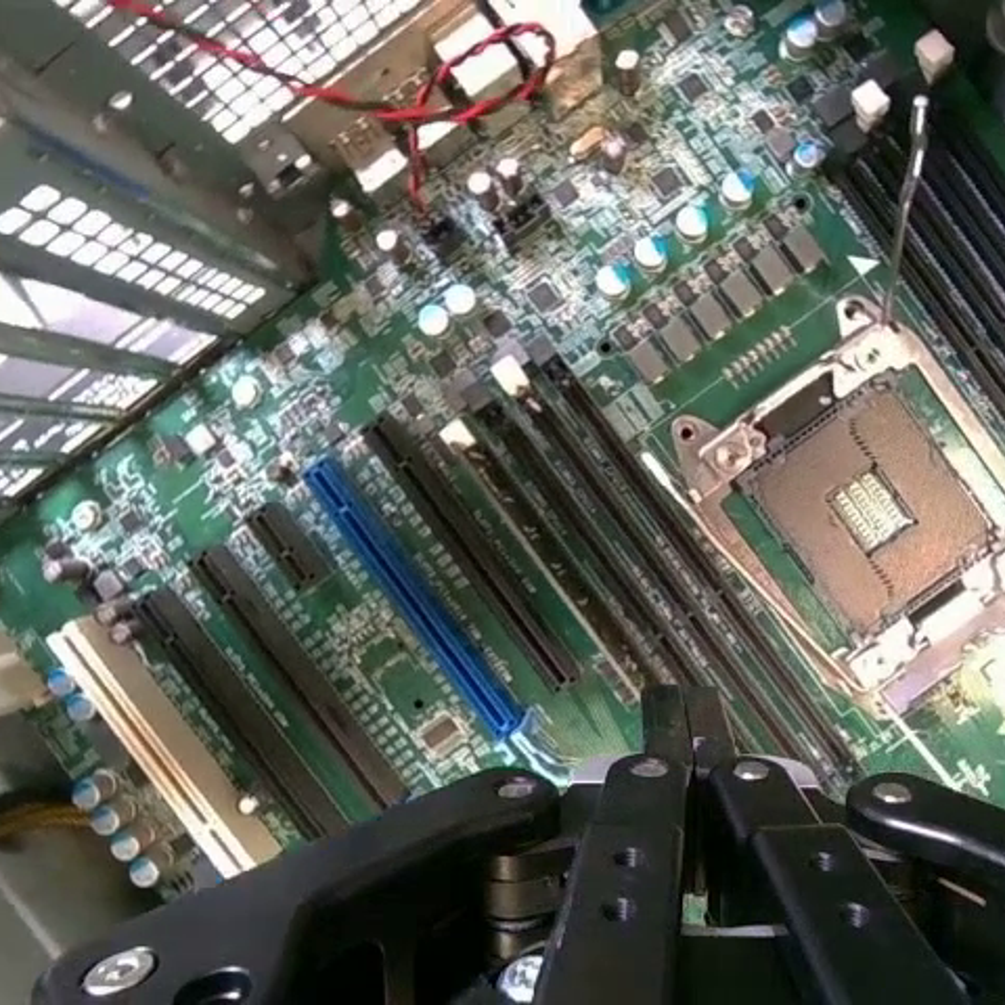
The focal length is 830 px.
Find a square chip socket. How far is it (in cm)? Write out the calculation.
Pixel: (872, 505)
Endpoints: (778, 388), (964, 635)
Span in pixels = sqrt((964 - 778)**2 + (635 - 388)**2) = 309 px
Actual span ~ 8.3 cm
Depth = focal length * actual span / span in pixels = 830 * 8.3 / 309 = 22.3 cm
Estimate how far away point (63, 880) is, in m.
0.223
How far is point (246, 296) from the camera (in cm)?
21.2
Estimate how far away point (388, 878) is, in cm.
9.1
